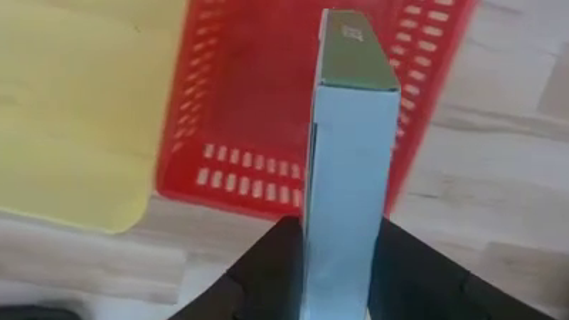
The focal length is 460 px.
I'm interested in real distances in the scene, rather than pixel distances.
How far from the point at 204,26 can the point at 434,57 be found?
0.337 ft

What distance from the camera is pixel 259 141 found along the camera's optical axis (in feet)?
0.88

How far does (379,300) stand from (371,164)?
0.03m

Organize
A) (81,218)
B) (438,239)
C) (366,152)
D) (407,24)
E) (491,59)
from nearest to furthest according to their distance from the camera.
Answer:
(366,152) < (407,24) < (491,59) < (81,218) < (438,239)

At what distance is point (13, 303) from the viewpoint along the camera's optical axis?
30.1 cm

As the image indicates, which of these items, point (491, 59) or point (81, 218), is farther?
point (81, 218)

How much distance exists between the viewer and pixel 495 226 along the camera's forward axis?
30.1 centimetres

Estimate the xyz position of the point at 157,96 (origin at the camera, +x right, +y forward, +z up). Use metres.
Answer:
(-0.070, 0.256, 0.036)

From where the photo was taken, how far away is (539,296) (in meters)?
0.33

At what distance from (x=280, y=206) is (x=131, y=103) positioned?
10.3 centimetres

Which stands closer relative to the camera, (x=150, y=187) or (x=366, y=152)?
(x=366, y=152)

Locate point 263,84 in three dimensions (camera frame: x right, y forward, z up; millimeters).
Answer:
(-11, 256, 42)

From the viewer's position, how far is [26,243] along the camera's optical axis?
0.29 metres

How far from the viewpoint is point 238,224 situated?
0.29 m

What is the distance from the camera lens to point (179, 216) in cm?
28.5

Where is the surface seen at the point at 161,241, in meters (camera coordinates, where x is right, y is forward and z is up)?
(-0.077, 0.291, -0.051)

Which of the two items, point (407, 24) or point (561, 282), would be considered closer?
point (407, 24)

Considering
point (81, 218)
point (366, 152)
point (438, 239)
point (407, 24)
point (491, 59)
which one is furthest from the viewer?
point (438, 239)

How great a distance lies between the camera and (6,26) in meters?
0.24

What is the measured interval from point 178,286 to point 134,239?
0.04 m

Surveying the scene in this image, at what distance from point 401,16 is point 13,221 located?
0.26 m

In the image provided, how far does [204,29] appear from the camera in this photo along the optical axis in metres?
0.20

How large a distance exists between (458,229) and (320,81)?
0.25m
